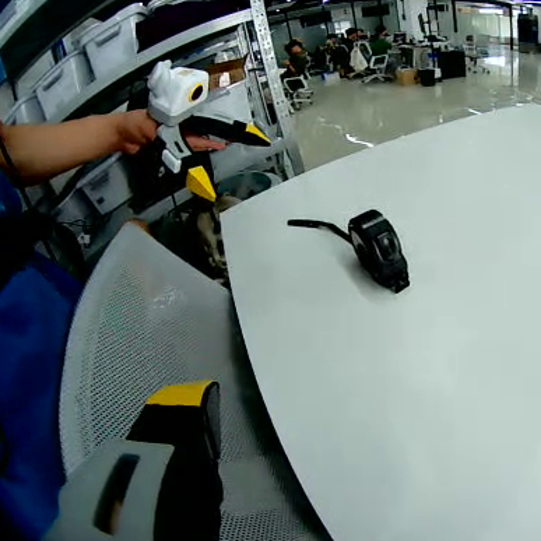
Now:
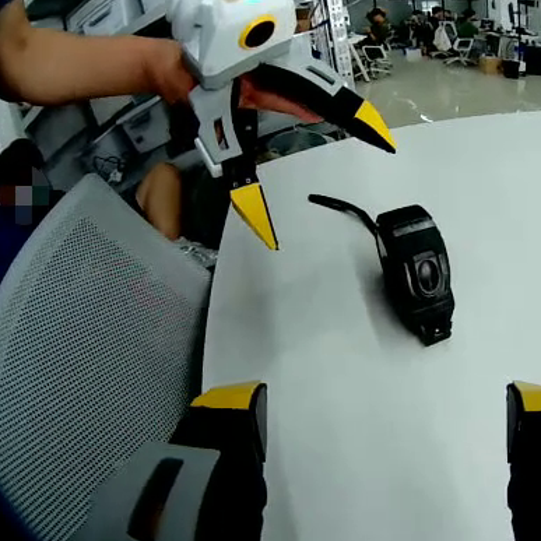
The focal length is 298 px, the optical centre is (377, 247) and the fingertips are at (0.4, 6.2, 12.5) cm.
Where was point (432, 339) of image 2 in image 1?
[399, 288]
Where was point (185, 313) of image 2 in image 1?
[218, 318]
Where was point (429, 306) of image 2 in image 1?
[392, 266]
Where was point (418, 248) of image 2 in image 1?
[379, 231]
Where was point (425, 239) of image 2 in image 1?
[382, 226]
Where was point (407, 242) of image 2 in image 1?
[371, 230]
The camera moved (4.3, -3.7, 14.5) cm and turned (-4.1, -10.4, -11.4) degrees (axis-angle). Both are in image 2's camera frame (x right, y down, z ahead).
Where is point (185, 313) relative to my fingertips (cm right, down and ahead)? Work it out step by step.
Match in image 1: (218, 318)
Lens distortion: too large to triangulate
Estimated depth ~ 27.7 cm
Right of the camera ~ -21.5 cm
Down from the camera ~ 7.4 cm
Offset = (right, down, depth) - fingertips = (-21.5, 7.4, 27.7) - (0.4, 6.2, 12.5) = (-21.9, 1.2, 15.2) cm
Between the fingers? no
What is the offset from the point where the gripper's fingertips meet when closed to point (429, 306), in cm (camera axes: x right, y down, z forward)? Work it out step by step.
Match in image 1: (392, 266)
Lens distortion: small
Without the rotation = (392, 266) rotated by (4.1, 10.4, 11.4) degrees = (445, 253)
Parallax in y = 253 - 306 = -53 px
Pixels from centre = 253 - 247 = 6 px
Depth = (focal length * move down - pixels from centre * move ahead) / parallax = (298 * (-3.7) - 6 * 14.5) / (-53) = (-1102.6 - 87) / (-53) = -1189.6 / (-53) = 22.4 cm
Right of the camera ~ 4.1 cm
Down from the camera ~ 4.6 cm
Offset = (right, down, depth) - fingertips = (4.1, 4.6, 22.4) - (0.4, 6.2, 12.5) = (3.7, -1.6, 9.9) cm
Between the fingers? no
